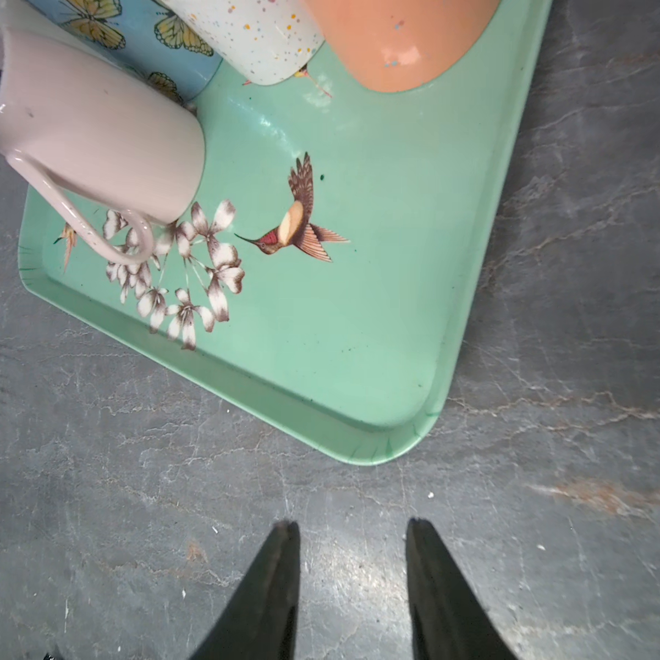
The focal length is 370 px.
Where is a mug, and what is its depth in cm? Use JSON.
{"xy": [98, 131], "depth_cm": 21.0}
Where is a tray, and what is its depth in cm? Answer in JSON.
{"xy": [349, 342], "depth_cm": 19.4}
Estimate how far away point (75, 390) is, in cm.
33.6
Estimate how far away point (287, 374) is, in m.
0.213
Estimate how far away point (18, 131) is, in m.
0.190
